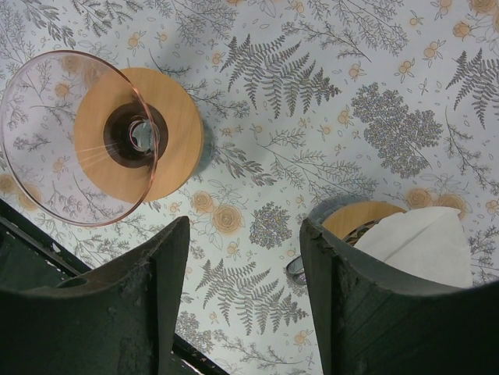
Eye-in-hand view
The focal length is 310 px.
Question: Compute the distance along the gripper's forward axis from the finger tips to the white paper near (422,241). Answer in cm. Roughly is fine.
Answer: 3

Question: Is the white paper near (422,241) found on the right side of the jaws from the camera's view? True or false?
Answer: True

